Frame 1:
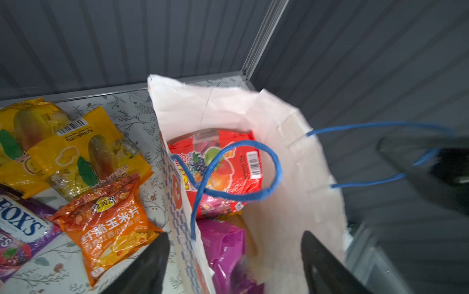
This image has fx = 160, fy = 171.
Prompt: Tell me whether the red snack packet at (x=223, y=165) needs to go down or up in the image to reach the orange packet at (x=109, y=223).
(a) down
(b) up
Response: a

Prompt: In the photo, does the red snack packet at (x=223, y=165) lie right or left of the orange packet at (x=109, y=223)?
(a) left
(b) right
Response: b

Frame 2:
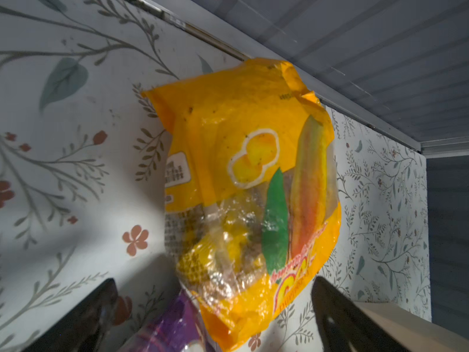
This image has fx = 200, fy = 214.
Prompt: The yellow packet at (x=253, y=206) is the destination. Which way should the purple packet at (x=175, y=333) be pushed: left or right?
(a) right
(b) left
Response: a

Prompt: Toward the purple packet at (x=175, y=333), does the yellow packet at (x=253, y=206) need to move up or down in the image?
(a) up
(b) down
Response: b

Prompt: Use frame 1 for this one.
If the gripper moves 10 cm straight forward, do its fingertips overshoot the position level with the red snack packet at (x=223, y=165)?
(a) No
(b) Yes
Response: a

